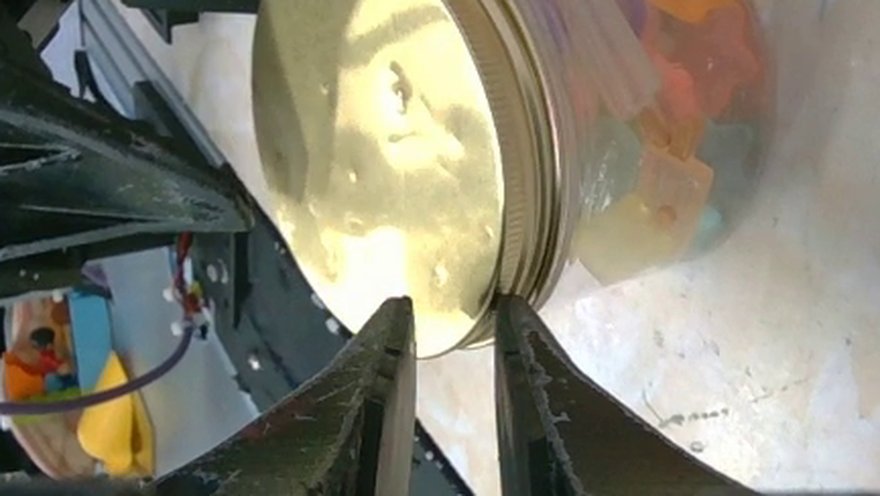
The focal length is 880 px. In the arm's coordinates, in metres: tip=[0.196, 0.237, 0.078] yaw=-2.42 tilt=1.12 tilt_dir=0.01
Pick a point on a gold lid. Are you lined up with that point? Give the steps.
Gold lid: at (379, 155)
Going straight down, the gripper lands at: (597, 279)
Error right in the image: about -0.020 m
Error up in the image: about 0.024 m
Image right, in the arm's axes = (cos(yaw), sin(yaw)) = (cos(-2.42), sin(-2.42)) = (-0.751, -0.661)
Image up, in the arm's axes = (-sin(yaw), cos(yaw)) = (0.661, -0.751)
Move = error right * image right + error up * image up = -0.020 * (-0.751, -0.661) + 0.024 * (0.661, -0.751) = (0.031, -0.005) m
Target = tip + move = (0.196, 0.237) + (0.031, -0.005) = (0.227, 0.232) m
Length of the move = sqrt(0.031^2 + (-0.005)^2) = 0.031 m
Lined up (within 0.02 m)? 0.031 >= 0.02, so no
